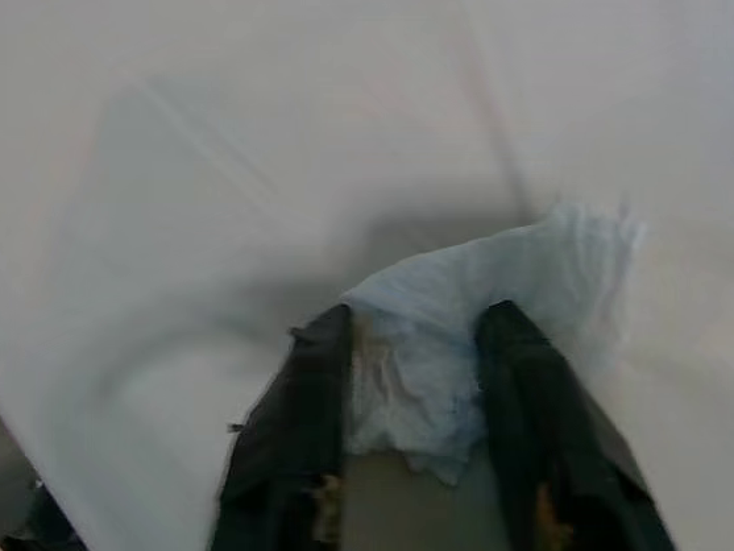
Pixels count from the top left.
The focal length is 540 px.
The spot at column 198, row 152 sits 118 mm from the camera.
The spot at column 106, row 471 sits 108 mm from the camera.
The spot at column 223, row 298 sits 112 mm from the camera.
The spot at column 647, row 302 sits 97 mm from the camera.
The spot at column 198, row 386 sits 108 mm from the camera.
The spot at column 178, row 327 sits 111 mm from the camera.
